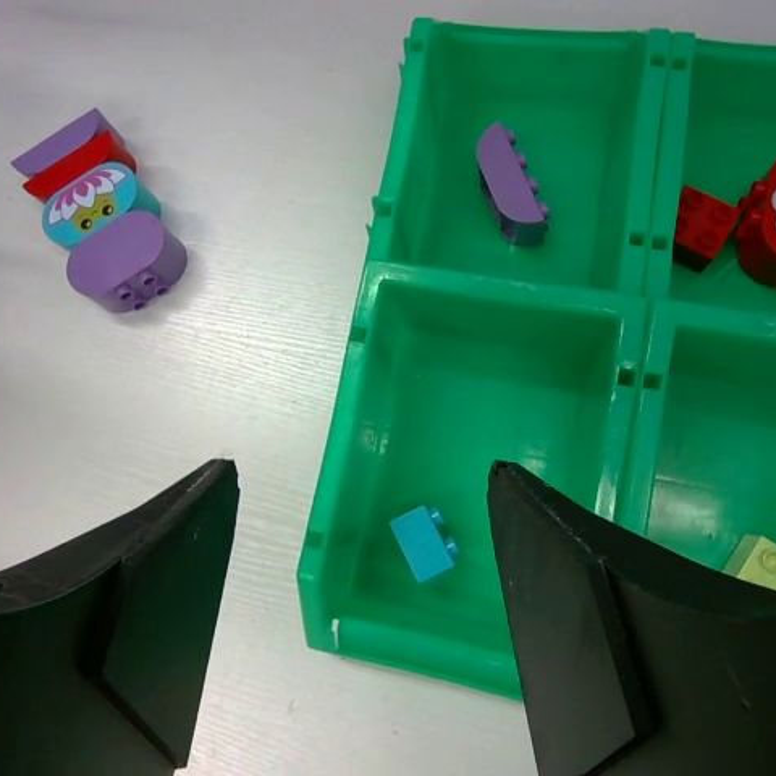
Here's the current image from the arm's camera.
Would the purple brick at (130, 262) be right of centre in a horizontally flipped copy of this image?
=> yes
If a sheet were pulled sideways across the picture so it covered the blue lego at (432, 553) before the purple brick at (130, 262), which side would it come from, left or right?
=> right
